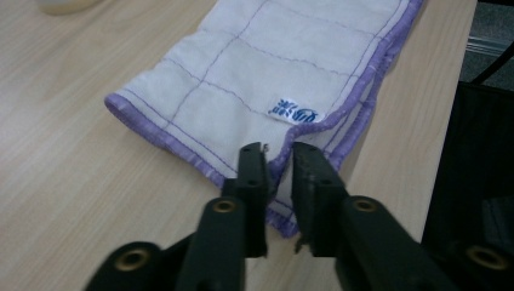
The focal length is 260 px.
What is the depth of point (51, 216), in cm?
13.7
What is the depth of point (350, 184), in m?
0.131
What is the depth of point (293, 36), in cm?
17.8
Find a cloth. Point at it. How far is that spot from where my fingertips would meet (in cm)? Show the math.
Where the fingertips would meet: pixel (279, 163), depth ≈ 11.4 cm
Cloth: pixel (268, 80), depth ≈ 16.0 cm
Forward = object depth − fingertip depth = 16.0 − 11.4 = 4.6 cm
Right of the fingertips ≈ -0.3 cm
Down from the fingertips ≈ -4.7 cm
Distance = √(forward² + right² + down²) = √(4.6² + (-0.3)² + (-4.7)²) = 6.6 cm
